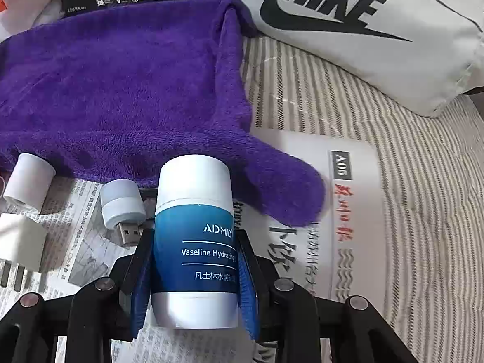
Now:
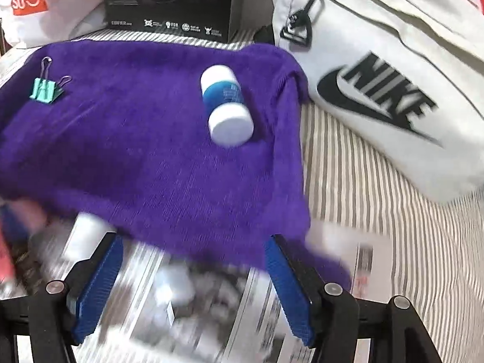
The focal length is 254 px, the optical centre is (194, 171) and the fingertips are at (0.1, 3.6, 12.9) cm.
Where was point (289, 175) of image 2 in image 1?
[231, 86]
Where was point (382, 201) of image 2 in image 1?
[355, 111]
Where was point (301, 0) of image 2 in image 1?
out of view
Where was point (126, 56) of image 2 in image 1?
[77, 28]
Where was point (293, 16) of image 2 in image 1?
out of view
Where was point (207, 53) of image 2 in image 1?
[149, 8]
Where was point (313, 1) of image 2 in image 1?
out of view
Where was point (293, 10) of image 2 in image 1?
out of view
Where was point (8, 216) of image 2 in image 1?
out of view
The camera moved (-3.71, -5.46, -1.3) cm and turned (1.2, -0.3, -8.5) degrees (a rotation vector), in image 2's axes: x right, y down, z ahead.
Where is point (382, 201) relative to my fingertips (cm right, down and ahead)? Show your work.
Same point in image 1: (355, 111)
Lens distortion: too large to triangulate
Estimated depth: about 19.2 cm
Right of the camera: about 17.8 cm
Down from the camera: about 2.8 cm
From the fingertips = (right, down, depth) - fingertips = (17.8, 2.8, 19.2) - (0.1, 3.6, 12.9) = (17.7, -0.8, 6.3) cm
Would the fingertips close on that exact spot? no
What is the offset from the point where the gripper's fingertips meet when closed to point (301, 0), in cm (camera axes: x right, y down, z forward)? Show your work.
Same point in image 1: out of view, so can't triangulate
Estimated depth: about 19.7 cm
Right of the camera: about 10.8 cm
Down from the camera: about -17.3 cm
From the fingertips = (right, down, depth) - fingertips = (10.8, -17.3, 19.7) - (0.1, 3.6, 12.9) = (10.7, -20.9, 6.8) cm
Would the fingertips close on that exact spot? no
